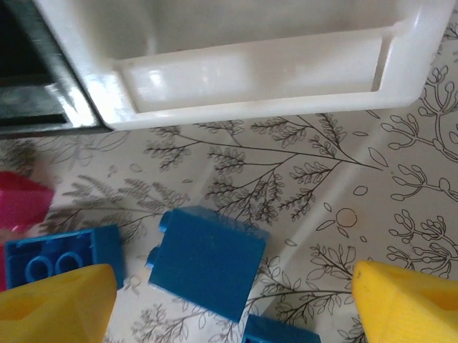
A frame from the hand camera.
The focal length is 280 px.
What is the lateral distance, with direction, from the gripper tips to the blue brick at column 261, row 330? Measure in millimeters.
right: 11 millimetres
What distance along the pointing axis separates the jaws from the pink lego at column 26, row 199? Measure in millimeters.
51 millimetres
What's the sideways correction so the jaws line up with the pink lego at column 26, row 199? Measure in millimeters.
left: 103 millimetres
Left of the end effector or right of it, where's the blue lego at column 37, row 259?
left
Tell me whether the blue brick at column 261, row 330 is above or below the gripper axis in the wrist view, and how far. Measure in millimeters.
down: 35 millimetres
